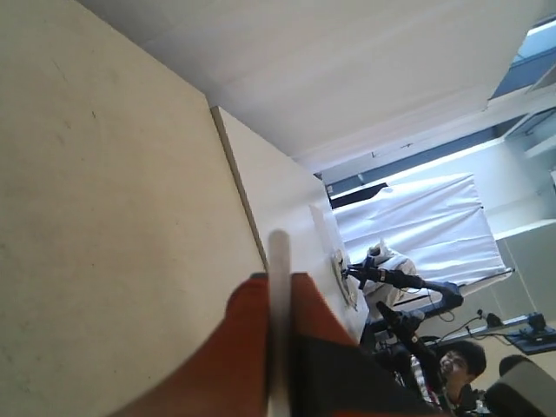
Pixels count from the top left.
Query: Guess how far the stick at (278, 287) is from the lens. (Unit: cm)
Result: 10.5 cm
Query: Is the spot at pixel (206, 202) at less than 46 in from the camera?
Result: yep
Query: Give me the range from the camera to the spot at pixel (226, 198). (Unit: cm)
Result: 85.6 cm
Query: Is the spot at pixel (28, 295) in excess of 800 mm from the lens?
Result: nope
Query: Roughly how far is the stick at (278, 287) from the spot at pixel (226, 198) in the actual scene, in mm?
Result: 758 mm
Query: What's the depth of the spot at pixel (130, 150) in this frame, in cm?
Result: 57.0 cm
